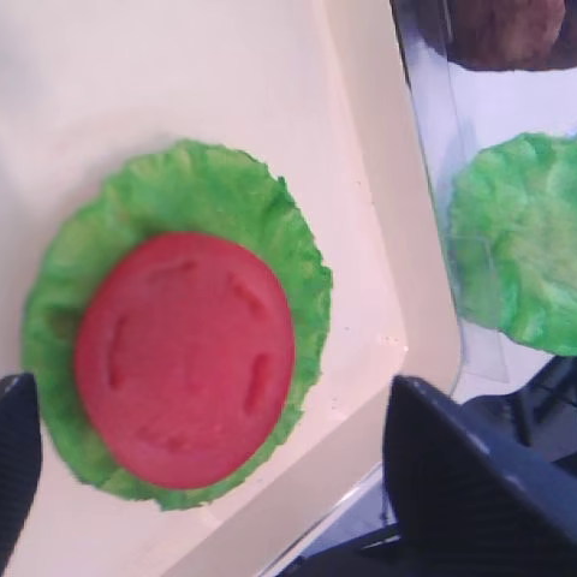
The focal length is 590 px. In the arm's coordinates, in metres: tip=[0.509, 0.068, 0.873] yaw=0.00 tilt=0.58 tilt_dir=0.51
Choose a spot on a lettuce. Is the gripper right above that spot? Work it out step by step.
Lettuce: at (298, 259)
Going straight down, the gripper lands at: (110, 341)
Gap right in the image ~ 0.088 m
Gap up in the image ~ 0.017 m
Image right, in the arm's axes = (cos(yaw), sin(yaw)) = (cos(0.00), sin(0.00)) = (1.000, 0.000)
Image up, in the arm's axes = (-sin(yaw), cos(yaw)) = (0.000, 1.000)
Move = gap right * image right + gap up * image up = 0.088 * (1.000, 0.000) + 0.017 * (0.000, 1.000) = (0.088, 0.017) m
New position = tip + move = (0.509, 0.068) + (0.088, 0.017) = (0.597, 0.085) m
Distance to move = sqrt(0.088**2 + 0.017**2) = 0.090 m
Lined up (within 0.02 m)? 0.090 >= 0.02, so no
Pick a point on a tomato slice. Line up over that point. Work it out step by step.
Tomato slice: at (183, 358)
Going straight down, the gripper lands at: (110, 341)
Gap right in the image ~ 0.023 m
Gap up in the image ~ -0.008 m
Image right, in the arm's axes = (cos(yaw), sin(yaw)) = (cos(0.00), sin(0.00)) = (1.000, 0.000)
Image up, in the arm's axes = (-sin(yaw), cos(yaw)) = (0.000, 1.000)
Move = gap right * image right + gap up * image up = 0.023 * (1.000, 0.000) + (-0.008) * (0.000, 1.000) = (0.023, -0.008) m
New position = tip + move = (0.509, 0.068) + (0.023, -0.008) = (0.532, 0.060) m
Distance to move = sqrt(0.023**2 + (-0.008)**2) = 0.024 m
Lined up to begin with (within 0.02 m)? 0.024 >= 0.02, so no
